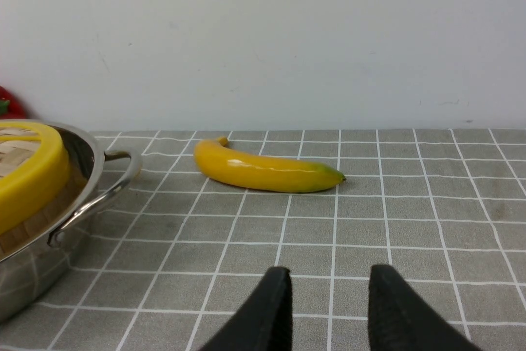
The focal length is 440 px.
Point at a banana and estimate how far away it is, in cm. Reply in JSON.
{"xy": [265, 171], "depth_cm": 45.2}
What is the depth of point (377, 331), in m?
0.105
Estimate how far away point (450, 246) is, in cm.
38.5
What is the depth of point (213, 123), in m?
0.600
